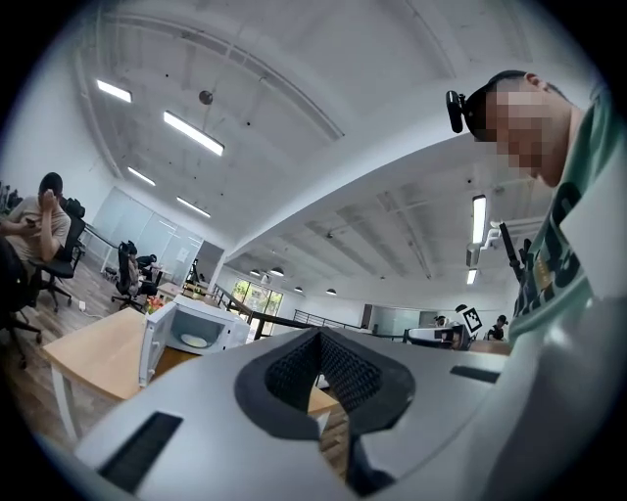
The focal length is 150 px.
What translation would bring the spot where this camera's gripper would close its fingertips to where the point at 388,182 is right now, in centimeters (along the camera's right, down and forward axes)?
(51.2, -56.1, 83.0)

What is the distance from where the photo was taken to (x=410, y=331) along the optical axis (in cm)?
26.6

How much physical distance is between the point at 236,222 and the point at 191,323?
5517mm

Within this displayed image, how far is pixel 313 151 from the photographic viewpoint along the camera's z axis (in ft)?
7.49

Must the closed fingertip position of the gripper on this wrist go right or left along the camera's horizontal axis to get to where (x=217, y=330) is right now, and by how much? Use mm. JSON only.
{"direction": "left", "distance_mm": 648}

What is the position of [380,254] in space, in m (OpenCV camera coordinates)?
(2.074, 0.051, 4.518)

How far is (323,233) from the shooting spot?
4795 millimetres

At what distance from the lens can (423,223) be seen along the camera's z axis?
2.85 meters

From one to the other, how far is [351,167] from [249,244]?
2.69 m

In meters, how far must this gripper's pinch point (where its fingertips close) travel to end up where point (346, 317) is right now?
6.57

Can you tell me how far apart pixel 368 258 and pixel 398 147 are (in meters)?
5.02

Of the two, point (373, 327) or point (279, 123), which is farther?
point (373, 327)

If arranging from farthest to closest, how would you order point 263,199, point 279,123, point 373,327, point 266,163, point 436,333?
point 373,327 > point 263,199 > point 266,163 > point 279,123 > point 436,333

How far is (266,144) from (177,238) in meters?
4.33

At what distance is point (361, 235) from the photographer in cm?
391.2

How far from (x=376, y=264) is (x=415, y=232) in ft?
9.22

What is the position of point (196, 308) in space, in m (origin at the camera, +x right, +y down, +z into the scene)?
(-0.641, 0.299, 0.645)

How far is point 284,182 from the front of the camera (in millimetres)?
3168

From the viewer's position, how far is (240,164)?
2.92 metres

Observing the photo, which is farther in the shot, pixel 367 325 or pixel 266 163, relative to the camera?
pixel 367 325

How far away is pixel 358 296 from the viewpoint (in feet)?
20.52

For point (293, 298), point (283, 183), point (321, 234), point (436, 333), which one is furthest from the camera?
point (293, 298)

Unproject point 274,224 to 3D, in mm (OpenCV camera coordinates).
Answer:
(-581, -410, 2047)

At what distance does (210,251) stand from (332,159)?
553.3cm

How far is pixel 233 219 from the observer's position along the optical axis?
17.494ft

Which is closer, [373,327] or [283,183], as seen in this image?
[283,183]

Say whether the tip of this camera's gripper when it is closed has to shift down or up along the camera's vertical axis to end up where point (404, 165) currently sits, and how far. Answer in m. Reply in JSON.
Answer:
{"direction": "up", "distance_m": 0.614}
